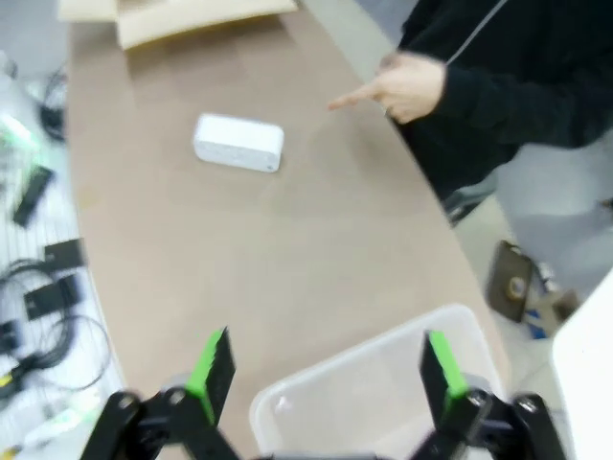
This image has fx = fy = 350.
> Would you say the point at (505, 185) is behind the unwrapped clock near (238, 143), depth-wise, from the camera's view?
Yes
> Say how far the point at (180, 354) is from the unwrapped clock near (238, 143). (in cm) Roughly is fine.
32 centimeters
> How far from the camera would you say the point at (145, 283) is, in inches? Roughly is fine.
19 inches
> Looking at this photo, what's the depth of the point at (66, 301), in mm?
561 millimeters
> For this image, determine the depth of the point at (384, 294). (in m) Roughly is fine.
0.54 meters
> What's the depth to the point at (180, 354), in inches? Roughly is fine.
18 inches
